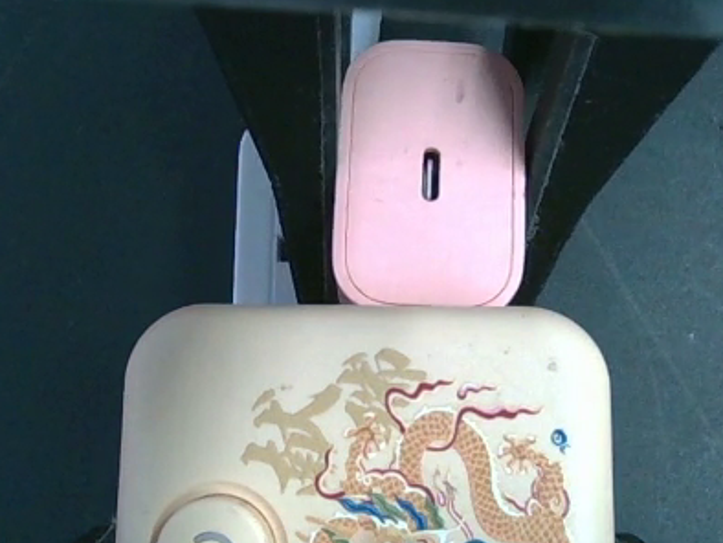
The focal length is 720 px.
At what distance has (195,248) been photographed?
18.2 cm

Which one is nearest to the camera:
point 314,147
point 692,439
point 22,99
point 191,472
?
point 191,472

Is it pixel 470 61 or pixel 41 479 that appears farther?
pixel 41 479

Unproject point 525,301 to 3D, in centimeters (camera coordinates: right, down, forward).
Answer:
(2.7, 0.5, 11.8)

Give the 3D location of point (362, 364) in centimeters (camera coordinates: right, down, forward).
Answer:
(0.0, 1.0, 7.5)

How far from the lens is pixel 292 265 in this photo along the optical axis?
0.375 feet

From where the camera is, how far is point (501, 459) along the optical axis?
7.2 cm

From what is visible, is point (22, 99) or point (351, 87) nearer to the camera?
point (351, 87)

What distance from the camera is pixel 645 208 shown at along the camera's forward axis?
180 mm

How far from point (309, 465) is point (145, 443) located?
1.8 cm

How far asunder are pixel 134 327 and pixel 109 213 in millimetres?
31

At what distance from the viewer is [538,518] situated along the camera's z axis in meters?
0.071

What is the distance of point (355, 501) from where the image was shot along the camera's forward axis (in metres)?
0.072

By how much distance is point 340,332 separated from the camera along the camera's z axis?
77 millimetres

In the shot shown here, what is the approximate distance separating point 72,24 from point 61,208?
0.052 metres

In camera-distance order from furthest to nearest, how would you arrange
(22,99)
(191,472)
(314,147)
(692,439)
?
(22,99)
(692,439)
(314,147)
(191,472)

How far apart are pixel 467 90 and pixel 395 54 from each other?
11 millimetres

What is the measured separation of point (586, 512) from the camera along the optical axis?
2.80 inches

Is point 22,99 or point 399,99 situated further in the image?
point 22,99

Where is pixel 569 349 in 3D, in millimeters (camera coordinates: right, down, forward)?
(22, 8, 75)

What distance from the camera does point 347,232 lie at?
101 millimetres
